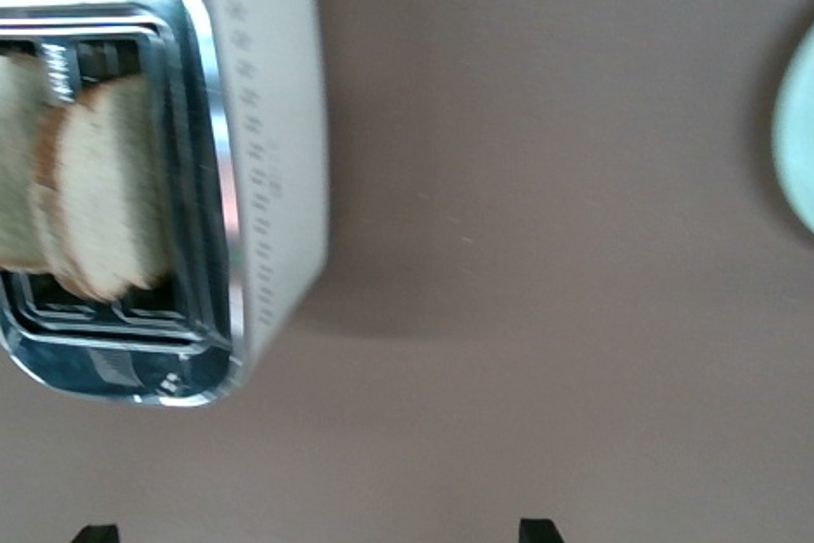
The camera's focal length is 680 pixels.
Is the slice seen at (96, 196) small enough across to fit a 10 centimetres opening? yes
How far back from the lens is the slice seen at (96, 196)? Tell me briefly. Somewhere near 30.1 centimetres.
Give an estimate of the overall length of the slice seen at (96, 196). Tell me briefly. 9.2 centimetres end to end.
